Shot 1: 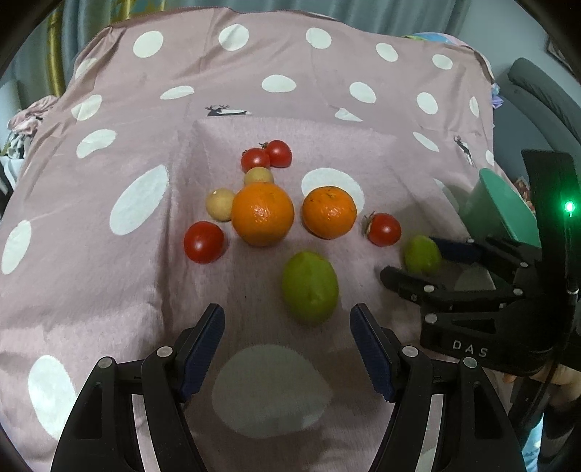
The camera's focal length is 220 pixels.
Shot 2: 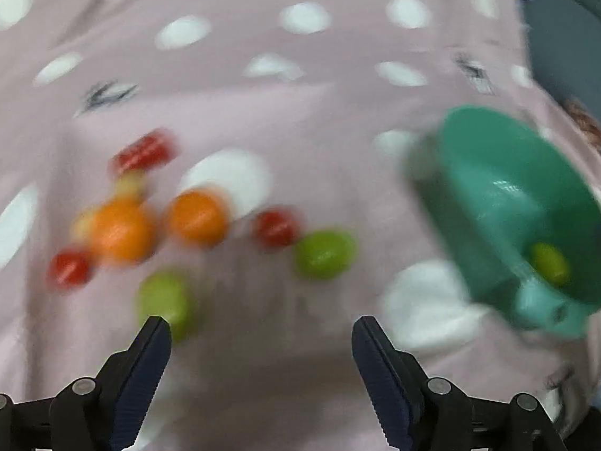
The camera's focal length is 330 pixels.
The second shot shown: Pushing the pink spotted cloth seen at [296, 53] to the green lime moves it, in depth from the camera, closer
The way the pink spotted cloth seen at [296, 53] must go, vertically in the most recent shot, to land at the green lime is down.
